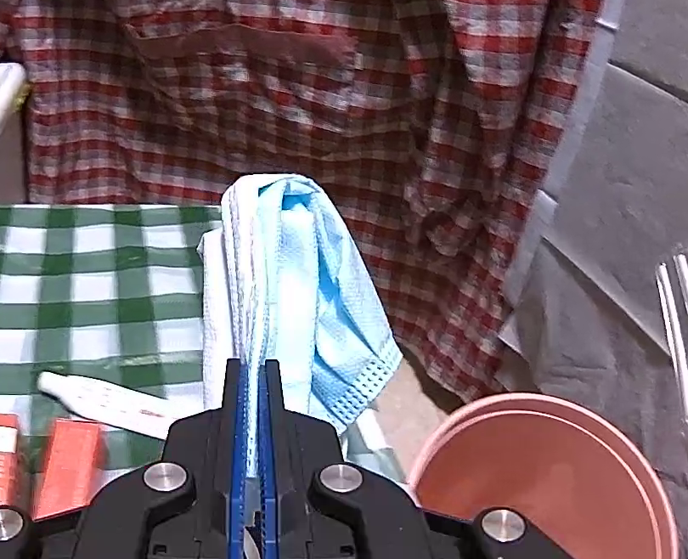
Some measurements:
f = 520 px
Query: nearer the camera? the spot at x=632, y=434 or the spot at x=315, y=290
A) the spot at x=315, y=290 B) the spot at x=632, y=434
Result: A) the spot at x=315, y=290
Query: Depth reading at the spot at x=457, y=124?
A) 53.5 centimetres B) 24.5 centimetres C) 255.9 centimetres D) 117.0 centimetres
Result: A) 53.5 centimetres
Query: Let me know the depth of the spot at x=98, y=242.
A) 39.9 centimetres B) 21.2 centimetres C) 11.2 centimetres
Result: A) 39.9 centimetres
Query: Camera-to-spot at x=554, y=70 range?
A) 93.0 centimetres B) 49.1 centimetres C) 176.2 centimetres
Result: B) 49.1 centimetres
